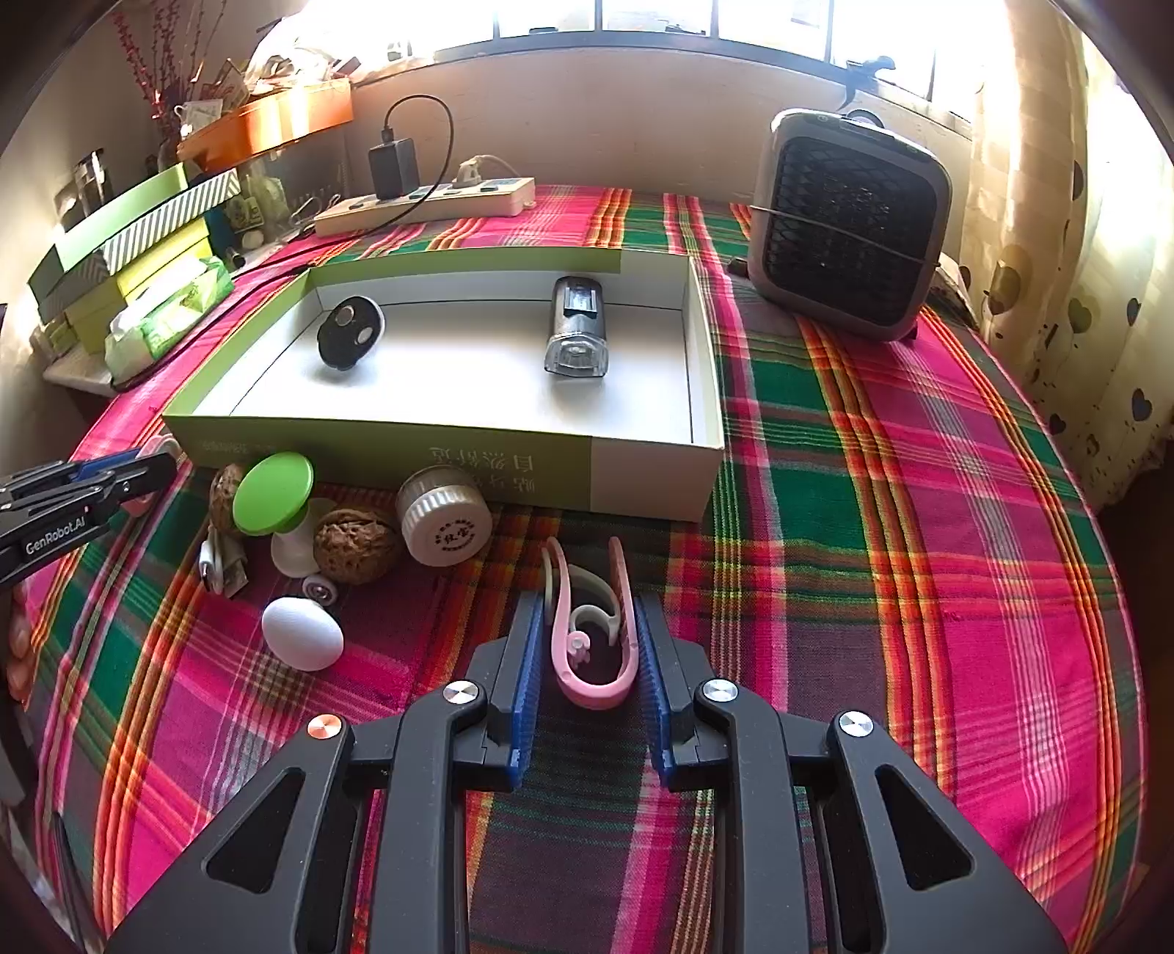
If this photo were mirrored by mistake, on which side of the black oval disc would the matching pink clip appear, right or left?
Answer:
left
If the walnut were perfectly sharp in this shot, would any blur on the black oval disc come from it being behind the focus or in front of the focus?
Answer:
behind the focus
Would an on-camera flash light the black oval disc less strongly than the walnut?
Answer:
yes
